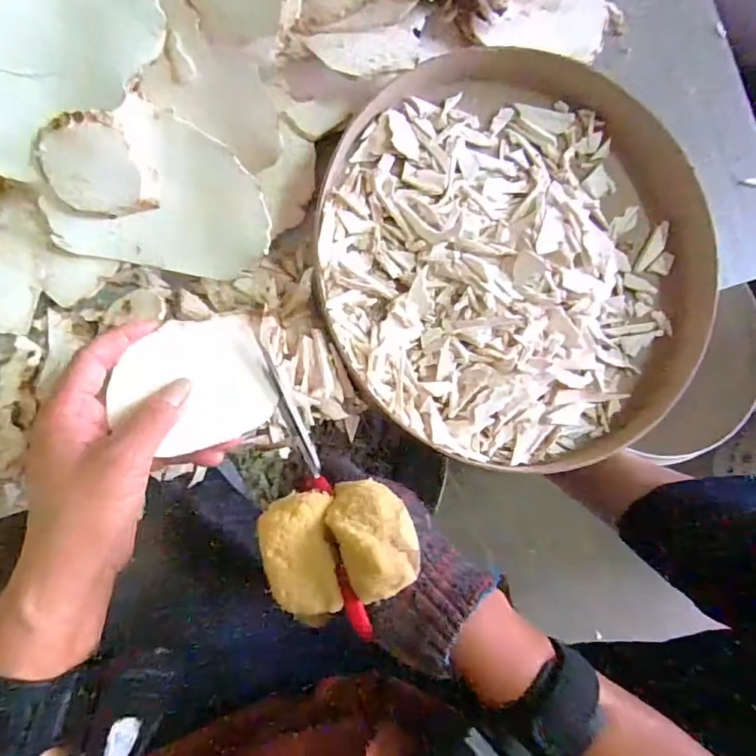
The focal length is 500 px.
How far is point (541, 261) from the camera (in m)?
0.363
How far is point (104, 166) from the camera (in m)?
0.304
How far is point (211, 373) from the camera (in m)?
0.296
